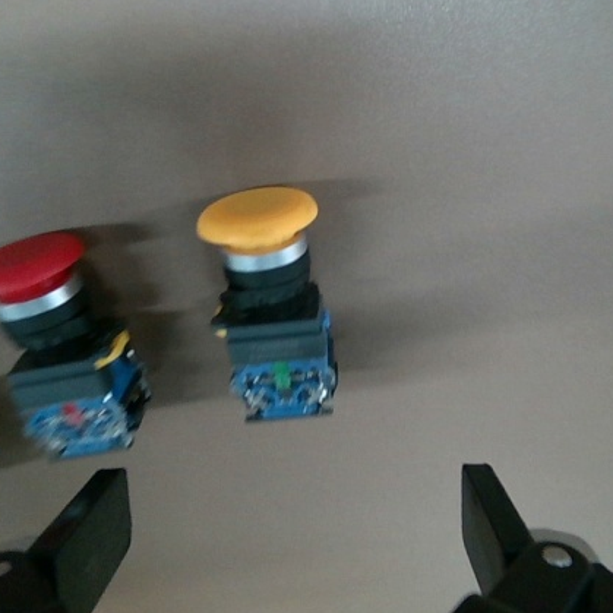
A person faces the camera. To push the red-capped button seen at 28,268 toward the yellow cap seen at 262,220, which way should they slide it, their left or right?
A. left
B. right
A
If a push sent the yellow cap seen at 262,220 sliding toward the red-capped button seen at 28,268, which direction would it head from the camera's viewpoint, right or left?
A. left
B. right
A
